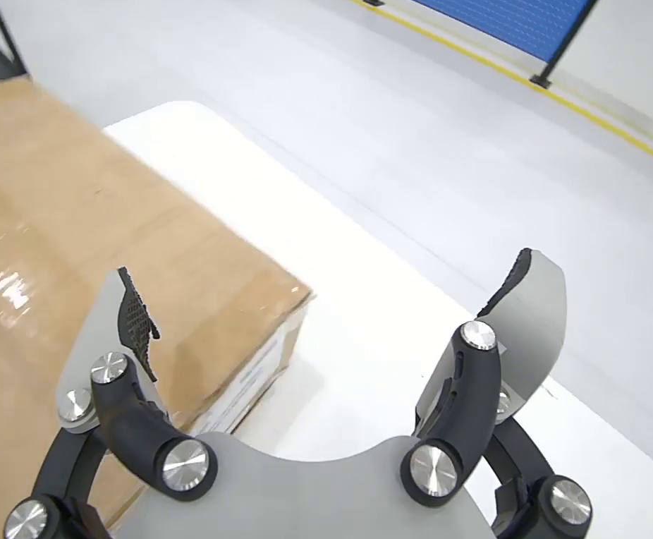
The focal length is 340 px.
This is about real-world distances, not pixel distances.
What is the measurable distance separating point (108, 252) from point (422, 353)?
30.3 centimetres

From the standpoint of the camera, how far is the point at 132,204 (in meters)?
0.222

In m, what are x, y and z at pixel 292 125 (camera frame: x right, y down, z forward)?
(-0.182, -0.667, 1.556)

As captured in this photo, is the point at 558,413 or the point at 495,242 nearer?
the point at 558,413

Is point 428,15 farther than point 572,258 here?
Yes

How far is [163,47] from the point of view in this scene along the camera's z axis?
69.38 inches

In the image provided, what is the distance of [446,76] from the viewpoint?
2.021 meters

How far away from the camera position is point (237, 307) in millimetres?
200

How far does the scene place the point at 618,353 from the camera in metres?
1.165

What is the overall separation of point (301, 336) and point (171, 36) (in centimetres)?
222.4

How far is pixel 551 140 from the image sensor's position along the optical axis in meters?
1.811

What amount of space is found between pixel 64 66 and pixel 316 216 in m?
1.950

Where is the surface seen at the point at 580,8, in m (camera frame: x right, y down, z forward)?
(1.528, -1.554, 1.809)

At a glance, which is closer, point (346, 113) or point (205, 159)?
point (205, 159)

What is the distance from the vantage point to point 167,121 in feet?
1.616

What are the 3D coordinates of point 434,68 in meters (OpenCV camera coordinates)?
(0.671, -1.263, 2.049)

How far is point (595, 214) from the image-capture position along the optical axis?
153.2cm

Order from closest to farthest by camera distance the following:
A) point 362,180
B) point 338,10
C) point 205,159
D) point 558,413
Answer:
point 558,413 → point 205,159 → point 362,180 → point 338,10

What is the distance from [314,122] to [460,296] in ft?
3.397

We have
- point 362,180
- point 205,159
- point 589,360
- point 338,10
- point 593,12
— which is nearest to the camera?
point 205,159

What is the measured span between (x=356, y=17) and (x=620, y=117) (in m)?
1.916

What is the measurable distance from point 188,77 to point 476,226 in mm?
1571

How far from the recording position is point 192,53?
176.4 centimetres
